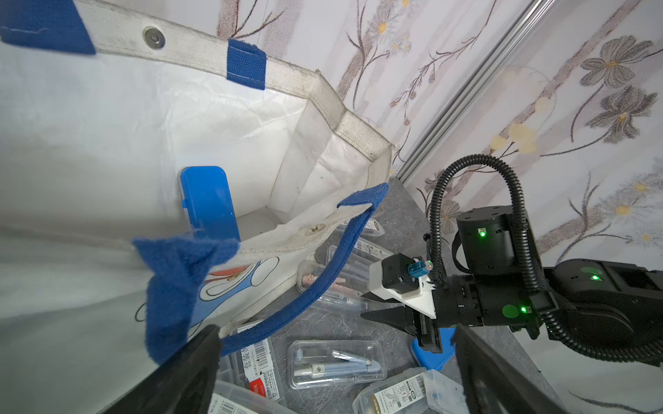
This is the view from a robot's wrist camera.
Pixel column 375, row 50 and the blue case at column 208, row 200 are 46 centimetres apart.
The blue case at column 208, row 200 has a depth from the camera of 27 centimetres.
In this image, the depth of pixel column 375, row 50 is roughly 51 centimetres.
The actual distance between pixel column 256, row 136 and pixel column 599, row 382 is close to 81 centimetres.
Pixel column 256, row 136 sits 28 centimetres from the camera.
